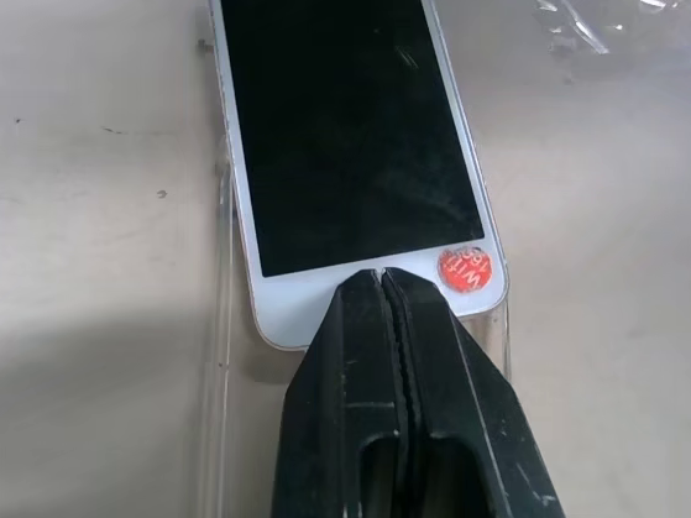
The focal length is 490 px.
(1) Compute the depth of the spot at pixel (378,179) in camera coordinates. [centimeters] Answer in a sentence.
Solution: The distance between the lens and the spot at pixel (378,179) is 11.0 centimetres.
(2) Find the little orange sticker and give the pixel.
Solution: (466,270)
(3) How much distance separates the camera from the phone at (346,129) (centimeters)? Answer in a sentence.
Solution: From the viewpoint of this photo, the phone at (346,129) is 11.3 centimetres away.
